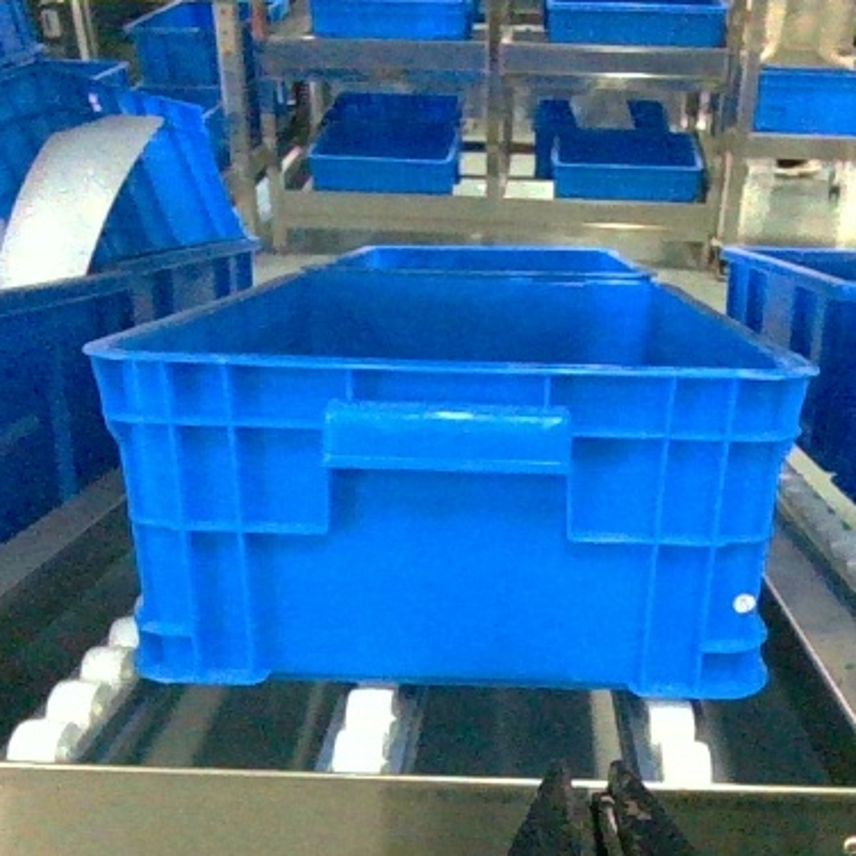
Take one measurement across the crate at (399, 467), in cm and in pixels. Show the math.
Real span ≈ 29.0 cm
Edge pixels: (122, 459), (778, 480)
Span in the image = √((778 − 122)² + (480 − 459)²) = 656 px
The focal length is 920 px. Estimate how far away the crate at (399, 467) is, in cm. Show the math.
Distance from the camera = focal length × real span / span in the image = 920 × 29.0 / 656 = 40.7 cm
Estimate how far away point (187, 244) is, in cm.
95.2
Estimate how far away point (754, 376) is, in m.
0.380
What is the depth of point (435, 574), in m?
0.424
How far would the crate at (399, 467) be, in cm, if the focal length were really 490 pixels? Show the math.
Distance from the camera = focal length × real span / span in the image = 490 × 29.0 / 656 = 21.7 cm
